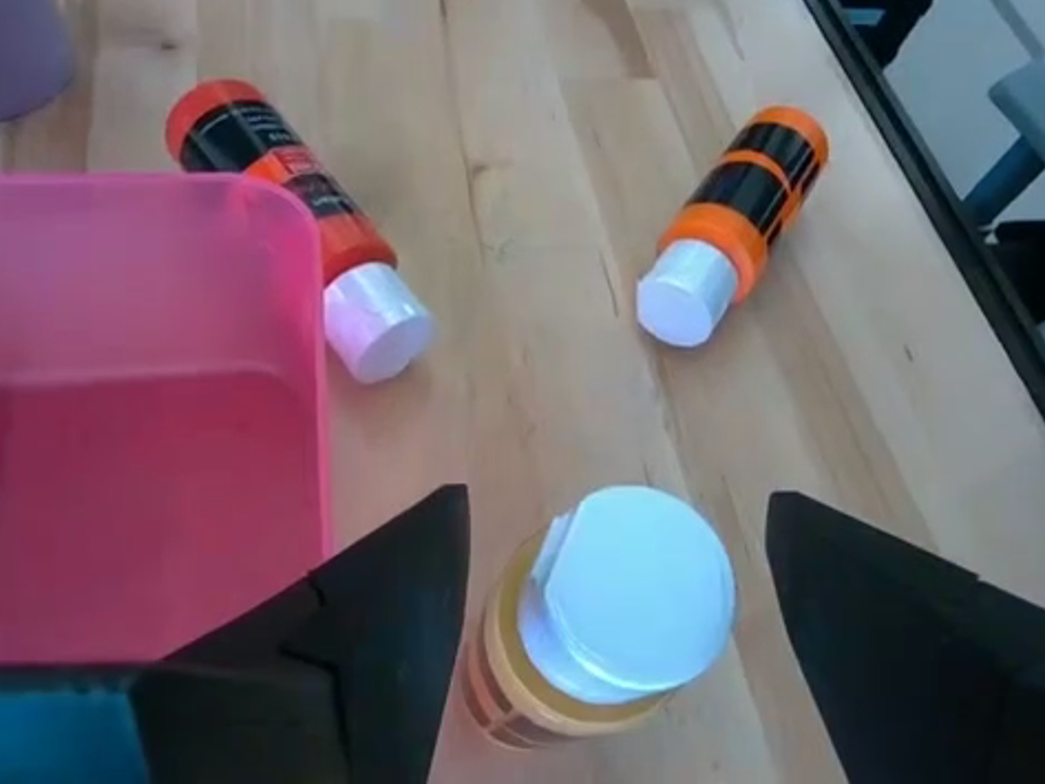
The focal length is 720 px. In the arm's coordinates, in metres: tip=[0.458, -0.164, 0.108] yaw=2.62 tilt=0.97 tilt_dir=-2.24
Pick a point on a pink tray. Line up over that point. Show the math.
Pink tray: at (87, 343)
Going straight down, the gripper lands at: (622, 517)
Gap right in the image ~ -0.121 m
Gap up in the image ~ 0.069 m
Image right, in the arm's axes = (cos(yaw), sin(yaw)) = (cos(2.62), sin(2.62)) = (-0.867, 0.498)
Image up, in the arm's axes = (-sin(yaw), cos(yaw)) = (-0.498, -0.867)
Move = gap right * image right + gap up * image up = -0.121 * (-0.867, 0.498) + 0.069 * (-0.498, -0.867) = (0.071, -0.120) m
Goal = tip + move = (0.458, -0.164) + (0.071, -0.120) = (0.529, -0.284) m
Length of the move = sqrt(0.071**2 + (-0.120)**2) = 0.139 m
Lined up to begin with (within 0.02 m)? 0.139 >= 0.02, so no
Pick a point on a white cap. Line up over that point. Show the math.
White cap: at (376, 312)
Going straight down, the gripper lands at: (622, 517)
Gap right in the image ~ -0.048 m
Gap up in the image ~ 0.077 m
Image right, in the arm's axes = (cos(yaw), sin(yaw)) = (cos(2.62), sin(2.62)) = (-0.867, 0.498)
Image up, in the arm's axes = (-sin(yaw), cos(yaw)) = (-0.498, -0.867)
Move = gap right * image right + gap up * image up = -0.048 * (-0.867, 0.498) + 0.077 * (-0.498, -0.867) = (0.003, -0.091) m
Goal = tip + move = (0.458, -0.164) + (0.003, -0.091) = (0.461, -0.255) m
Length of the move = sqrt(0.003**2 + (-0.091)**2) = 0.091 m
Lined up to begin with (within 0.02 m)? 0.091 >= 0.02, so no
